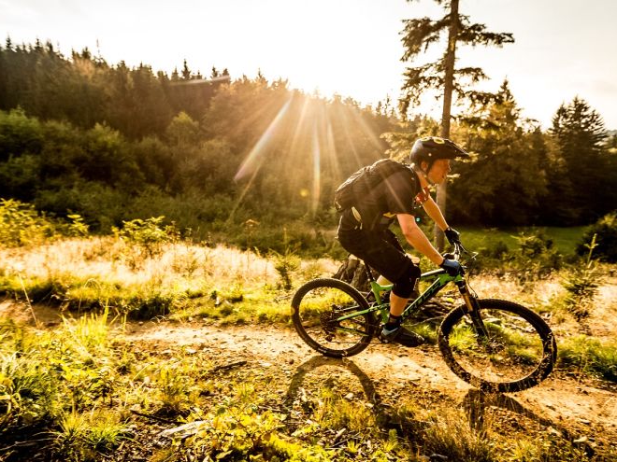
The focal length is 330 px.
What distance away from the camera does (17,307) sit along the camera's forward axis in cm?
571

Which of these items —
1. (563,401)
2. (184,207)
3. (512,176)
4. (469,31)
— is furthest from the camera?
(512,176)

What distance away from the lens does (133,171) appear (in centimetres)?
3064

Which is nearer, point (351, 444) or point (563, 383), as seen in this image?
point (351, 444)

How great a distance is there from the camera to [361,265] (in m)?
7.71

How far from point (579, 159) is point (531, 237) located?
137ft

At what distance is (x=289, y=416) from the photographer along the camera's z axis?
3.39 metres

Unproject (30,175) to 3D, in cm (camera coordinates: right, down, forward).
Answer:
(-2104, -424, 2424)

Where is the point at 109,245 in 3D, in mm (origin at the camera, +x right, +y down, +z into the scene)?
(-6647, 462, 10803)

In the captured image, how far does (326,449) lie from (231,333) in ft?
9.96

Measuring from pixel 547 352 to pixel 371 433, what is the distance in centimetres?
238

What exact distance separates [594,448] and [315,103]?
167ft

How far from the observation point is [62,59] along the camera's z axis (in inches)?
1881

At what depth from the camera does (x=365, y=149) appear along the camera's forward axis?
45.0 m

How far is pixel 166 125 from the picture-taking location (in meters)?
43.0

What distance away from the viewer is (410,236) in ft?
12.1

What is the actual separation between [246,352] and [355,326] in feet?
5.43

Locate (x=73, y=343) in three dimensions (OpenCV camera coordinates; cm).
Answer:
(-276, 131, 378)

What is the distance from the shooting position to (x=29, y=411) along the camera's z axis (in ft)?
8.83

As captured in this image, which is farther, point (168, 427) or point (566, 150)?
point (566, 150)

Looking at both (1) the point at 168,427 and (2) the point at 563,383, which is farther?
(2) the point at 563,383

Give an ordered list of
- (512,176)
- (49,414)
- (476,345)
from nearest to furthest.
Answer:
(49,414) → (476,345) → (512,176)

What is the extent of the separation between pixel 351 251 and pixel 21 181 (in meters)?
29.3
